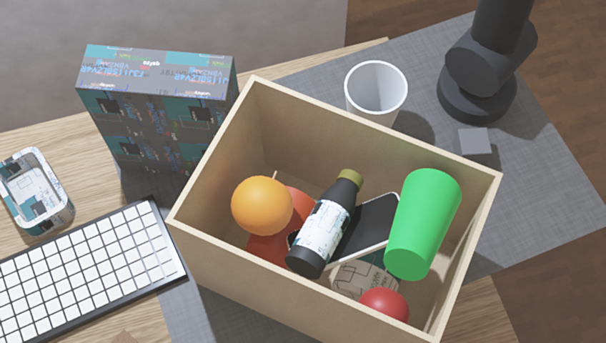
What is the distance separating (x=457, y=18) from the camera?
1.09 m

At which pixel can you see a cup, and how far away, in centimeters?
[375,91], 97.7 centimeters

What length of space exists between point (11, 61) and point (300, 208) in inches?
25.78

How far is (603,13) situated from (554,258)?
732 millimetres

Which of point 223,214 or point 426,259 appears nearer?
point 426,259

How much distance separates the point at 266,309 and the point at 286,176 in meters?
0.20

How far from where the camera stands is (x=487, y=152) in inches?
37.16

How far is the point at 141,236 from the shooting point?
919 millimetres

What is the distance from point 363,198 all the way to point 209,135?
0.23 metres

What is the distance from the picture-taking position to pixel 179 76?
0.79 meters

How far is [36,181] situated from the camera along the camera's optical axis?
970 mm

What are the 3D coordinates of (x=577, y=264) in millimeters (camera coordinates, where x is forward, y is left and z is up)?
(1544, -617, -210)

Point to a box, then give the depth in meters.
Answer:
[156,104], 0.803 meters

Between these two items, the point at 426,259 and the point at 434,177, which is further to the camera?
the point at 434,177

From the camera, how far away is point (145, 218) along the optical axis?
0.93m

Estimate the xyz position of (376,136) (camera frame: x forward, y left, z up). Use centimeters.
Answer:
(77.0, -8.3, 4.0)

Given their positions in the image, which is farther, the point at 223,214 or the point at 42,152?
the point at 42,152

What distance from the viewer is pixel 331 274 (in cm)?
90.9

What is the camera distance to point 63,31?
115.8cm
